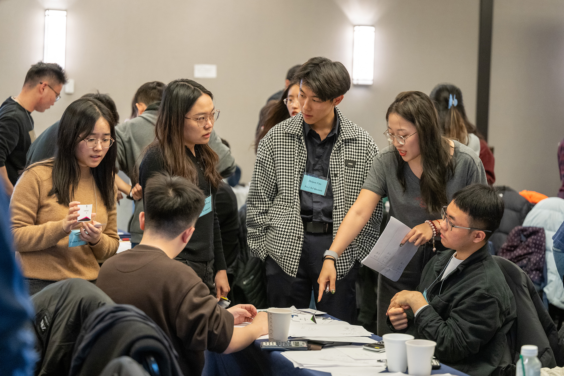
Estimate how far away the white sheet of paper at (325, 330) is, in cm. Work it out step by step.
Endpoints: (288, 334), (372, 334)
Physical span ≈ 25.6 cm
Span in pixels = 372 - 288 = 84 px
Focal length ≈ 1620 px
Depth = focal length × physical span / span in pixels = 1620 × 25.6 / 84 = 493.7 cm
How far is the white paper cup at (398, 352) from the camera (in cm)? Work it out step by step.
Endpoints: (398, 333), (398, 372)
Physical span ≈ 11.0 cm
Span in pixels = 372 - 333 = 39 px
Depth = focal length × physical span / span in pixels = 1620 × 11.0 / 39 = 456.9 cm
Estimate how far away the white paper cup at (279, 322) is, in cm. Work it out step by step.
Endpoints: (279, 308), (279, 341)
Physical span ≈ 9.9 cm
Span in pixels = 341 - 308 = 33 px
Depth = focal length × physical span / span in pixels = 1620 × 9.9 / 33 = 486.0 cm
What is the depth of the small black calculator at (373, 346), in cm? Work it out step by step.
Endpoints: (363, 347), (383, 342)
Physical span ≈ 6.3 cm
Span in pixels = √((383 - 363)² + (347 - 342)²) = 21 px
Depth = focal length × physical span / span in pixels = 1620 × 6.3 / 21 = 486.0 cm
